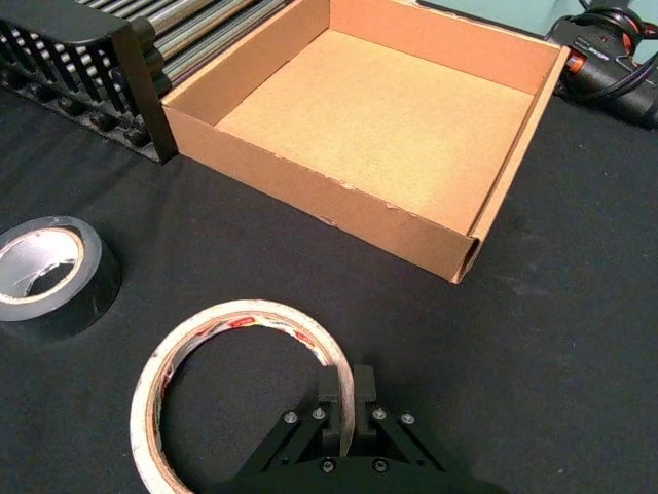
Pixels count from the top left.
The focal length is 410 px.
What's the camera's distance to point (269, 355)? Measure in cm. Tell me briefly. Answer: About 19.3 centimeters from the camera.
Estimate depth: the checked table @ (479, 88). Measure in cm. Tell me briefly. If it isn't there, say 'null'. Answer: null
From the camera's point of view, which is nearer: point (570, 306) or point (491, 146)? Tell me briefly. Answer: Closer: point (570, 306)
